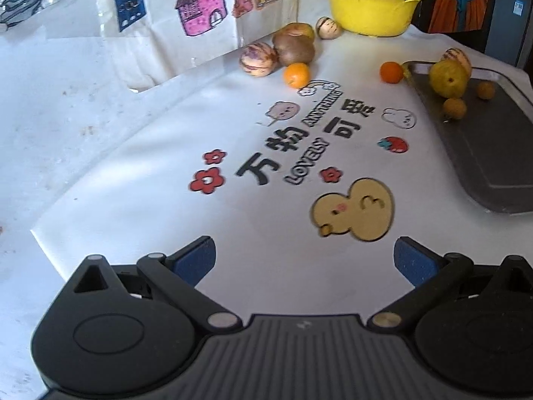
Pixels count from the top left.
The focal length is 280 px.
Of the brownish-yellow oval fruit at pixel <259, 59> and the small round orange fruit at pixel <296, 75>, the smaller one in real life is the small round orange fruit.
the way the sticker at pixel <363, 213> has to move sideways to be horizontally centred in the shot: left.
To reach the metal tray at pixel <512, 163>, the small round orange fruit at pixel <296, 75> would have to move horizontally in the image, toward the right.
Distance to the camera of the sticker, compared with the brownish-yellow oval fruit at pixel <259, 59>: closer.
